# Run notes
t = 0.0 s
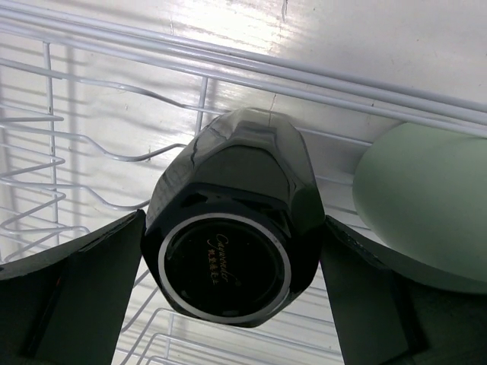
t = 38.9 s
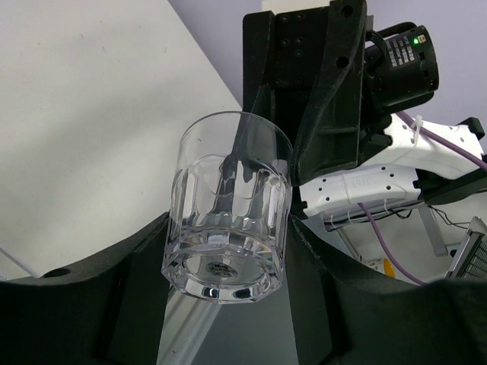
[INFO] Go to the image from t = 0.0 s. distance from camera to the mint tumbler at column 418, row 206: 13.6cm
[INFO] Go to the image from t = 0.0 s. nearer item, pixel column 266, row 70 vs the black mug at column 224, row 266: the black mug at column 224, row 266
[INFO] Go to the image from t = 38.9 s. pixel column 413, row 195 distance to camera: 48.2cm
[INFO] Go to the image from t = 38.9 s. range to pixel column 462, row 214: 76.5cm
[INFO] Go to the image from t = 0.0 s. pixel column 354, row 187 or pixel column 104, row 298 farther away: pixel column 354, row 187
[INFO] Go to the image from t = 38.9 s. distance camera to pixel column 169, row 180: 53.9cm
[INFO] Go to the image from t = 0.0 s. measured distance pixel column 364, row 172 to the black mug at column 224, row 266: 12.8cm
